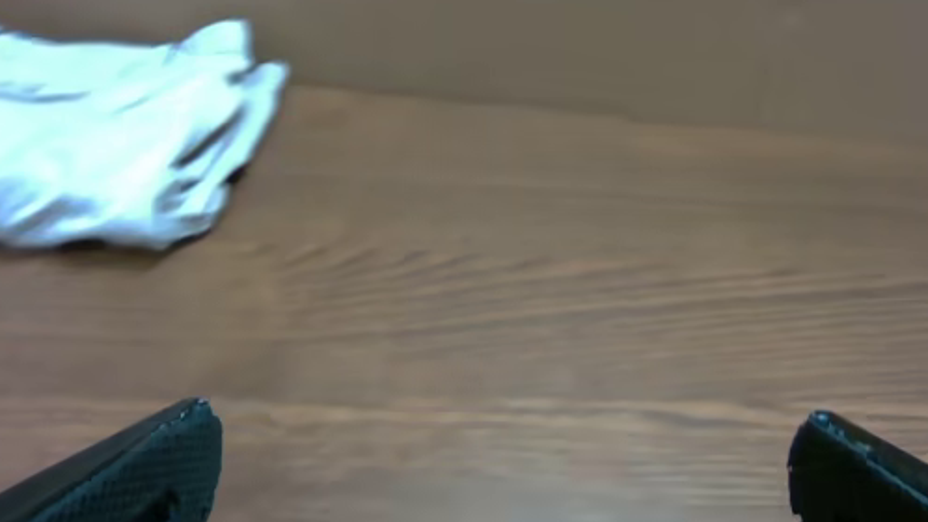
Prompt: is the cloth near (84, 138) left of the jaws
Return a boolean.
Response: True

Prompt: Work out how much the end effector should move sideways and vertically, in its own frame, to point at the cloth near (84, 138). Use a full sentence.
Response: The sideways and vertical offset from the gripper's axis to the cloth near (84, 138) is 0.250 metres left and 0.039 metres down.

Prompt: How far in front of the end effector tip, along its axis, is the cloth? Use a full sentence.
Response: Moving straight along its axis, the tool tip reaches the level of the cloth after 0.266 metres.

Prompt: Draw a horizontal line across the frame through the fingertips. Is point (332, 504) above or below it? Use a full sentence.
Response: In the frame, point (332, 504) is below the fingertips.

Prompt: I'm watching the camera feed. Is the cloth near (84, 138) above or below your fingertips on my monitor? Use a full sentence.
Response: In the camera image, the cloth near (84, 138) is above the fingertips.

